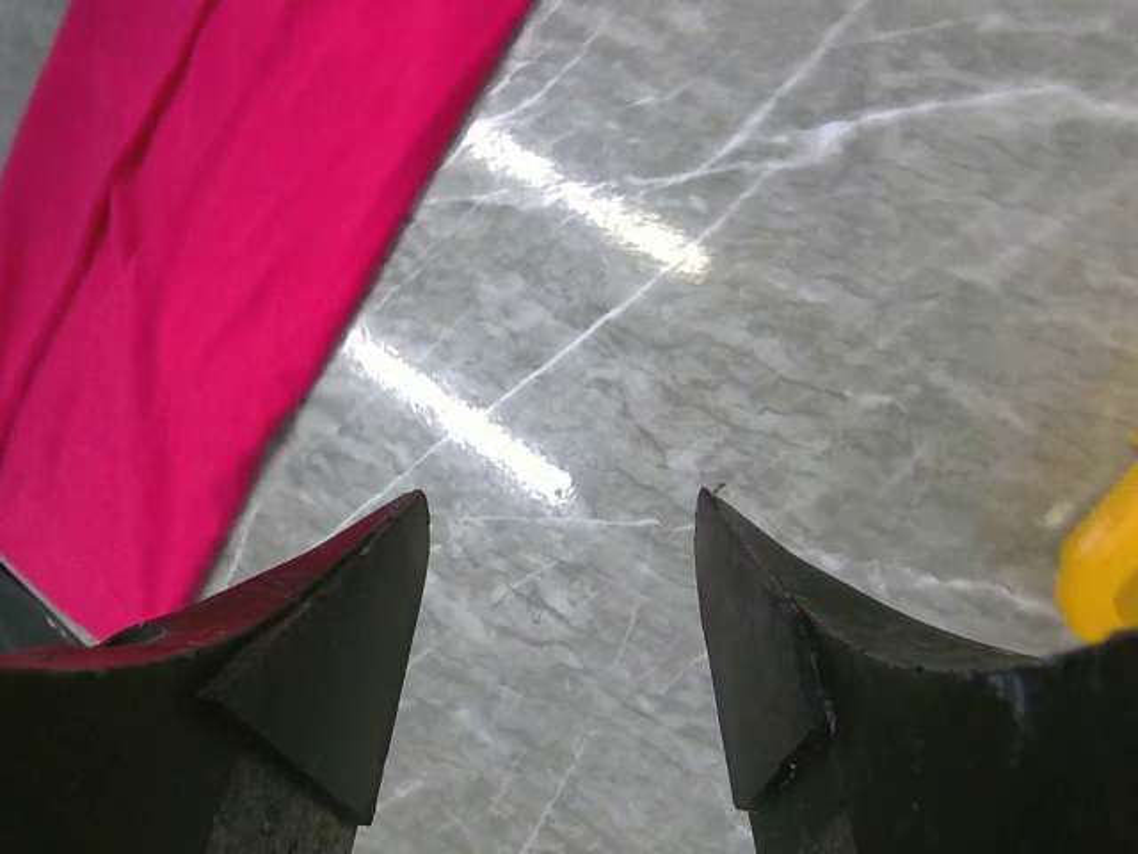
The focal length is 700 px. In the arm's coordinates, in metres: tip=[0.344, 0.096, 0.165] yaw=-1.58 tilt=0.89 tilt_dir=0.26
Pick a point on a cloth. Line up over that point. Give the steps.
Cloth: pixel (219, 168)
Going straight down, the gripper lands at: (688, 458)
Offset right in the image ~ -0.239 m
Offset up in the image ~ 0.144 m
Image right, in the arm's axes = (cos(yaw), sin(yaw)) = (cos(-1.58), sin(-1.58)) = (-0.009, -1.000)
Image up, in the arm's axes = (-sin(yaw), cos(yaw)) = (1.000, -0.009)
Move = offset right * image right + offset up * image up = -0.239 * (-0.009, -1.000) + 0.144 * (1.000, -0.009) = (0.146, 0.238) m
Goal = tip + move = (0.344, 0.096) + (0.146, 0.238) = (0.490, 0.334) m
Length of the move = sqrt(0.146**2 + 0.238**2) = 0.279 m
Lined up before the move (within 0.02 m)? 0.279 >= 0.02, so no
